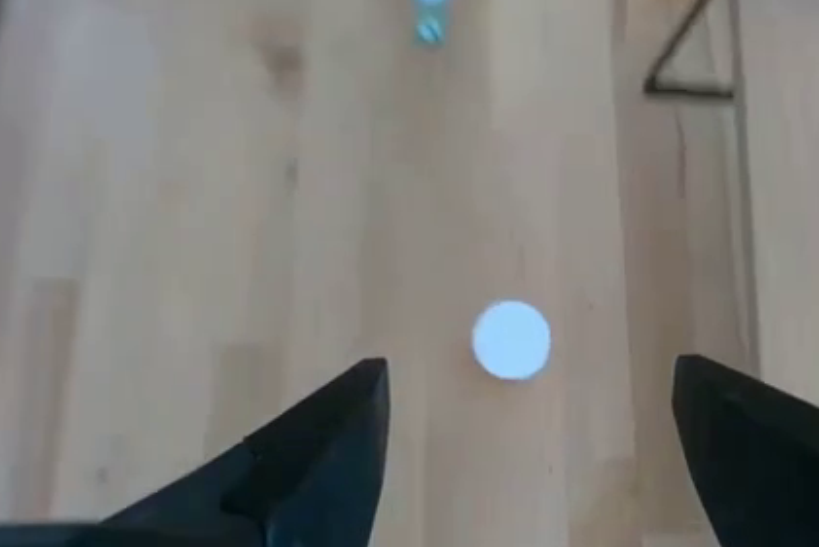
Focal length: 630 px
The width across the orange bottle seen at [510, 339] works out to 4.5 centimetres.
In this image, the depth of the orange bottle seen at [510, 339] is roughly 37.0 centimetres.
